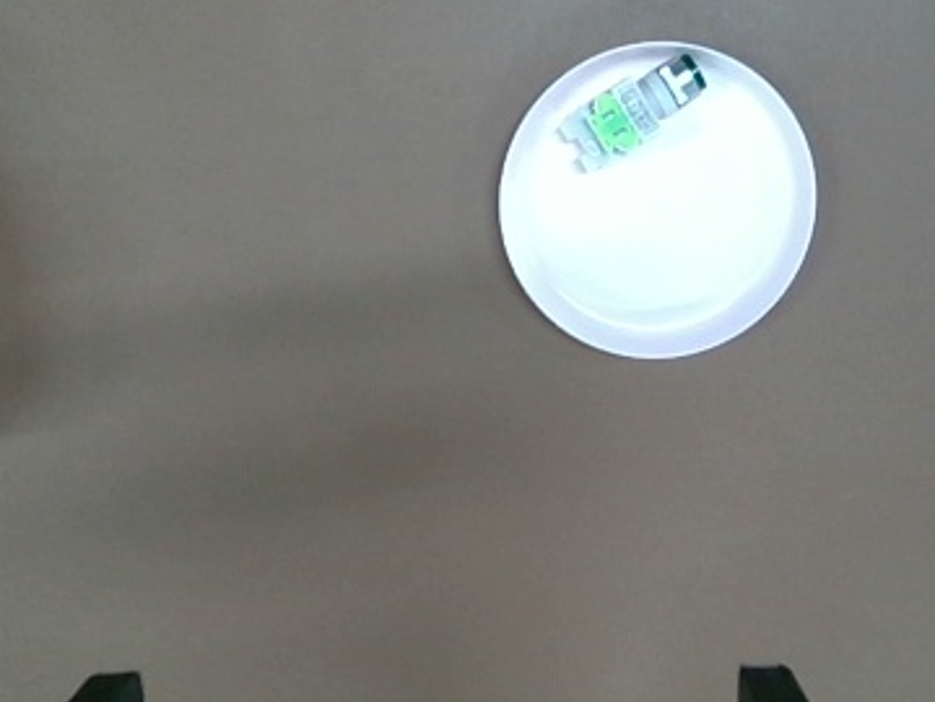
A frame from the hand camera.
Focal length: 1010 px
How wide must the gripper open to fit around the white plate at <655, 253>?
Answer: Close to 18.3 cm.
